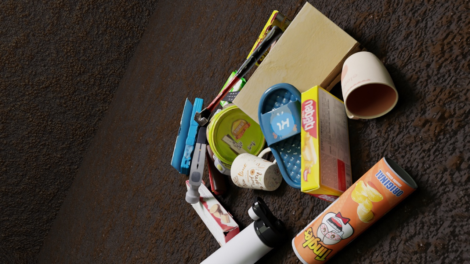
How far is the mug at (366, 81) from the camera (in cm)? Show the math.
Edge pixels: (368, 51), (368, 119)
Real size across the view ≈ 12.1 cm
Size in pixels = 119 - 51 = 68 px
Focal length ≈ 340 px
Depth = focal length * real size / size in pixels = 340 * 12.1 / 68 = 60.5 cm
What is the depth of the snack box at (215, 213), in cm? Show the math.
Edge pixels: (198, 187), (234, 236)
Real size across the view ≈ 15.4 cm
Size in pixels = sqrt((234 - 198)^2 + (236 - 187)^2) = 61 px
Depth = focal length * real size / size in pixels = 340 * 15.4 / 61 = 85.8 cm
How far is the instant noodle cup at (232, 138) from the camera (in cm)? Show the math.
Edge pixels: (231, 105), (255, 155)
Real size across the view ≈ 13.9 cm
Size in pixels = sqrt((255 - 231)^2 + (155 - 105)^2) = 55 px
Depth = focal length * real size / size in pixels = 340 * 13.9 / 55 = 85.9 cm
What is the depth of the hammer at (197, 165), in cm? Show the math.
Edge pixels: (202, 126), (191, 203)
Real size across the view ≈ 22.0 cm
Size in pixels = sqrt((202 - 191)^2 + (203 - 126)^2) = 78 px
Depth = focal length * real size / size in pixels = 340 * 22.0 / 78 = 95.9 cm
